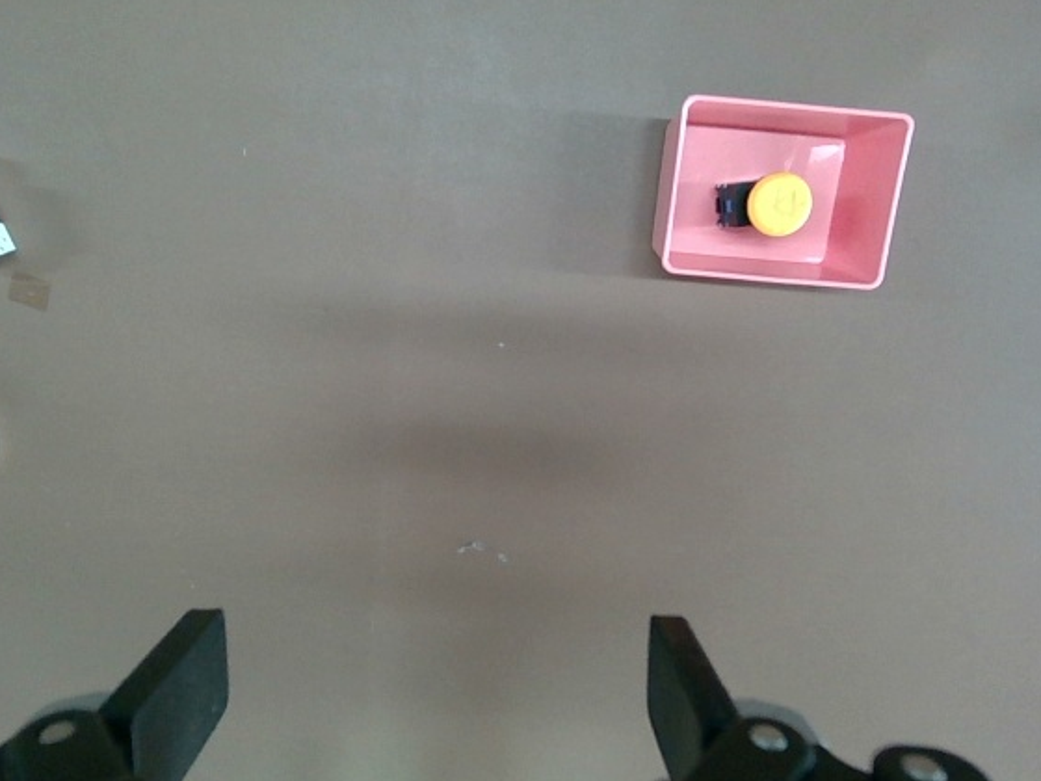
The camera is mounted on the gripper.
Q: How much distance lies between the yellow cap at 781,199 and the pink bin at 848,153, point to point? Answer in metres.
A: About 0.109 m
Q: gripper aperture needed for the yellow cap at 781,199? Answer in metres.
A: About 0.039 m
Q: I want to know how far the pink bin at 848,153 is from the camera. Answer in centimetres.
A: About 50.3 cm
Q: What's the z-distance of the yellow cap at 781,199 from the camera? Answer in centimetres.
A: About 43.9 cm
